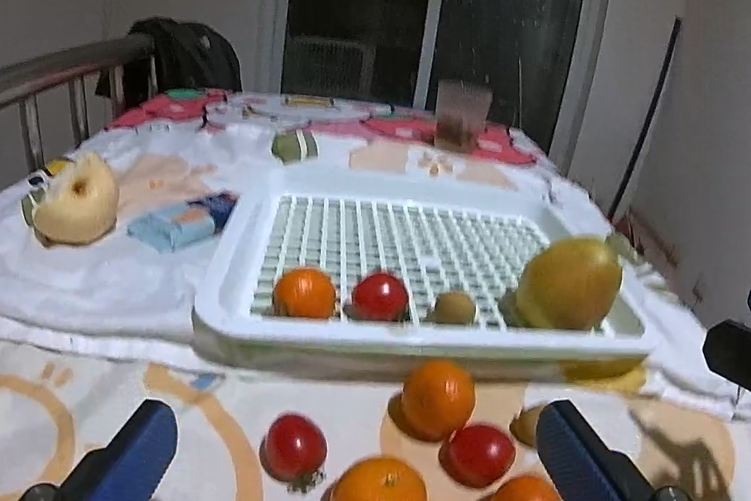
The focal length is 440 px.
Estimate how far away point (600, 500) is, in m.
0.072
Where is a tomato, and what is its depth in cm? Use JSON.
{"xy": [380, 294], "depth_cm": 26.4}
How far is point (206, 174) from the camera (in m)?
0.451
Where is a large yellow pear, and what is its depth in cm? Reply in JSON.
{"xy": [571, 284], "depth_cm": 25.1}
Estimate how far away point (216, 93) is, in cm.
87.5
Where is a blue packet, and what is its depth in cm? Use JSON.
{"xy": [182, 221], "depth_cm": 34.4}
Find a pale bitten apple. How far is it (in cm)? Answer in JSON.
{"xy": [77, 208], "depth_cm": 30.4}
